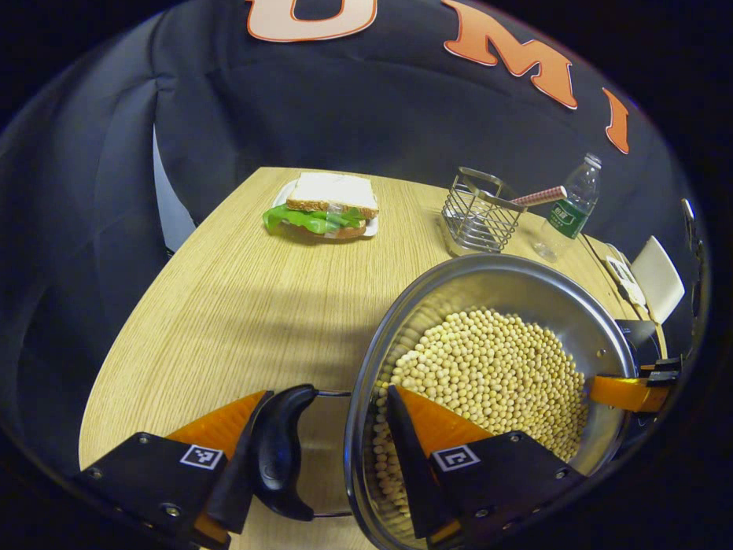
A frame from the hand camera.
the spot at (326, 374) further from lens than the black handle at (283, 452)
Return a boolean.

true

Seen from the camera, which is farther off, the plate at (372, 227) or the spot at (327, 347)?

plate at (372, 227)

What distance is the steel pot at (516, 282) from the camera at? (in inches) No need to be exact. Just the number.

8

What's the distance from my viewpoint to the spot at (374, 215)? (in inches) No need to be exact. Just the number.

12

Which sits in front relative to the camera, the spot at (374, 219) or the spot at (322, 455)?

spot at (322, 455)

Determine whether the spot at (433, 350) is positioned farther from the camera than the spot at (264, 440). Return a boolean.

true

